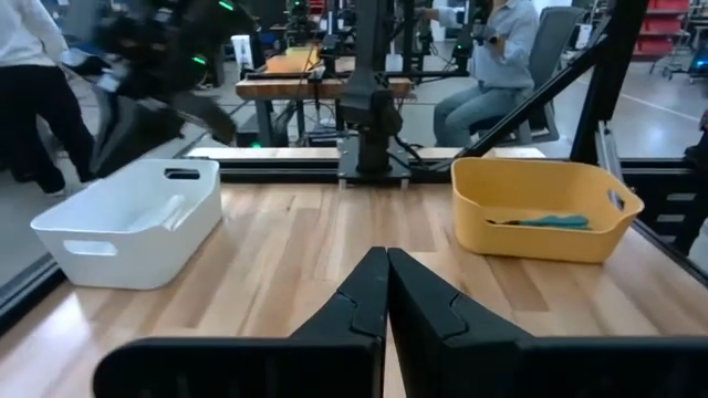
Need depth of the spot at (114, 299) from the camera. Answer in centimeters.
38.8 cm
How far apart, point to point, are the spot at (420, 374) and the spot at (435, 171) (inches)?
22.7 in
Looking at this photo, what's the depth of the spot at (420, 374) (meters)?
0.071 m
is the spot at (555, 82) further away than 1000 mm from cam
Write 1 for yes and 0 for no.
0
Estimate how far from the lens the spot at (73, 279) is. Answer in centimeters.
40.0 cm
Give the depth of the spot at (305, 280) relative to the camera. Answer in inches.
16.3 in
